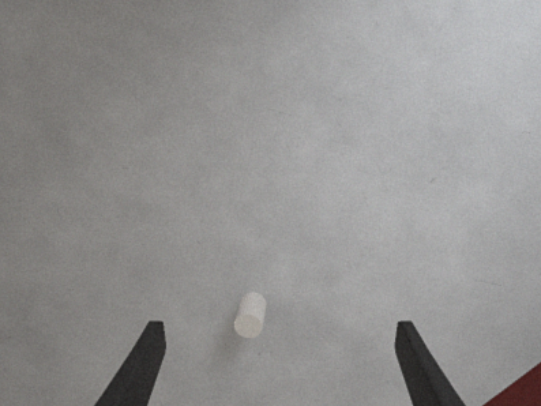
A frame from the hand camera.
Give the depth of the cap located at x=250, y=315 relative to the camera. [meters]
around 0.258 meters

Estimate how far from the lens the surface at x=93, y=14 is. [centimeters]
around 23.1 centimeters

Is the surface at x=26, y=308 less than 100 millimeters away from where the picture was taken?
nope

